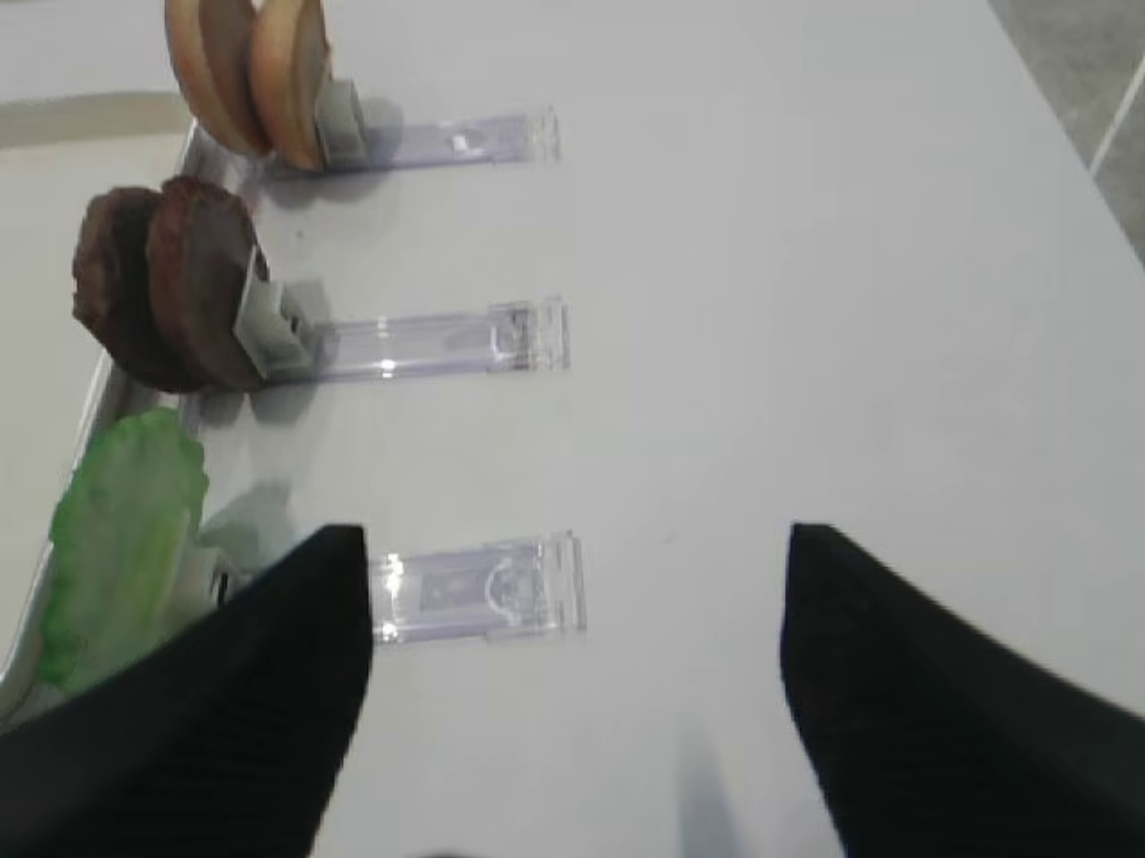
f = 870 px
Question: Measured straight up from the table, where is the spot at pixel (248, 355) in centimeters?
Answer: Approx. 2.5 cm.

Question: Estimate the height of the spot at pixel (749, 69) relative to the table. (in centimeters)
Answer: Approx. 0.0 cm.

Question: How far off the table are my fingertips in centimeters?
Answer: Approx. 20.0 cm.

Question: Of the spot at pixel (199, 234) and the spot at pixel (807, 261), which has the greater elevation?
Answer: The spot at pixel (199, 234).

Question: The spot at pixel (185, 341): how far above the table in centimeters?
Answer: Approx. 6.4 cm.

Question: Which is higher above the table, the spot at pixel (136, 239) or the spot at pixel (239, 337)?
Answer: The spot at pixel (136, 239).

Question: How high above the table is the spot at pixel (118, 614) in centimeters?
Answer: Approx. 6.8 cm.

